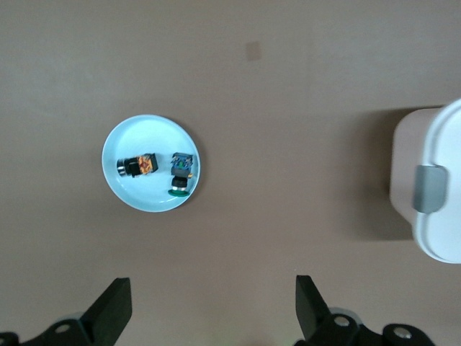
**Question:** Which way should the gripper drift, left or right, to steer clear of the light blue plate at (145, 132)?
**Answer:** right

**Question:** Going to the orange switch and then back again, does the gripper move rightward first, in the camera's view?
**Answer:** no

